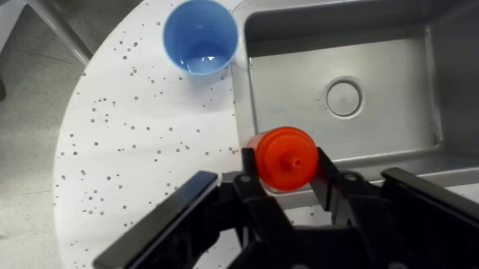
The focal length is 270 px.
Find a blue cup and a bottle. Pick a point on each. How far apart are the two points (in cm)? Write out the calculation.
Blue cup: pixel (200, 32), depth: about 22.0 cm
Bottle: pixel (283, 146), depth: about 14.8 cm
Offset across the image: about 10.4 cm
Depth offset = 22.0 - 14.8 = 7.2 cm
Straight-line distance = sqrt(offset across the image^2 + depth offset^2) = sqrt(10.4^2 + 7.2^2) = 12.6 cm
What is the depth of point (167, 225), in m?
0.089
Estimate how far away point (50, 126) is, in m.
0.786
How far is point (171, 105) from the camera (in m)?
0.245
